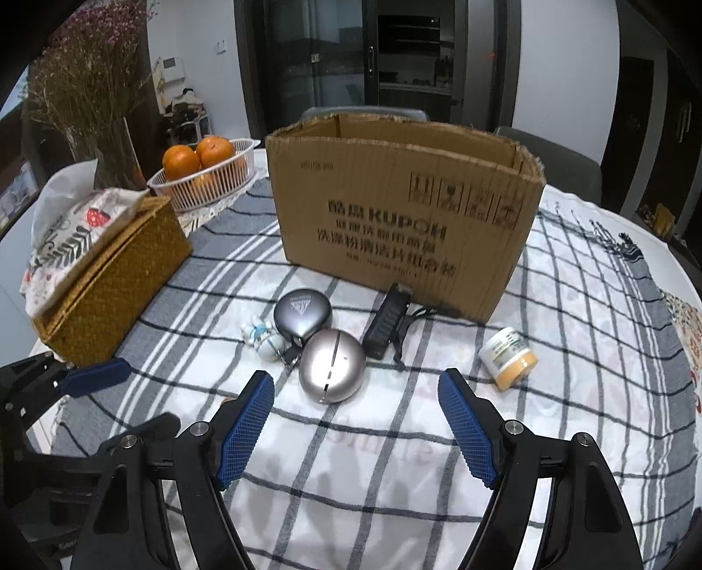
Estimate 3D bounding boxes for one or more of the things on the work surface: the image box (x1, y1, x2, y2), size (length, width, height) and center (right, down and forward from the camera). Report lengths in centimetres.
silver computer mouse: [299, 329, 366, 403], [5.4, 4.8, 2.8], [-1.4, 6.6, 20.3] cm
small blue white figurine: [241, 316, 285, 362], [5.1, 2.9, 2.4], [-7.9, 4.7, 22.8] cm

